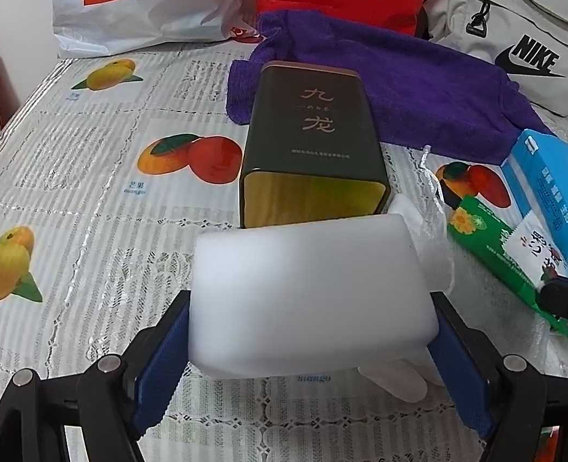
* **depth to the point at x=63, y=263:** 0.182 m
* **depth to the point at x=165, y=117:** 0.272 m
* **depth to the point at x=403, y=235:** 0.115 m
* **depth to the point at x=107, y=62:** 0.324 m
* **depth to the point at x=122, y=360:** 0.077 m
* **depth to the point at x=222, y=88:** 0.307 m
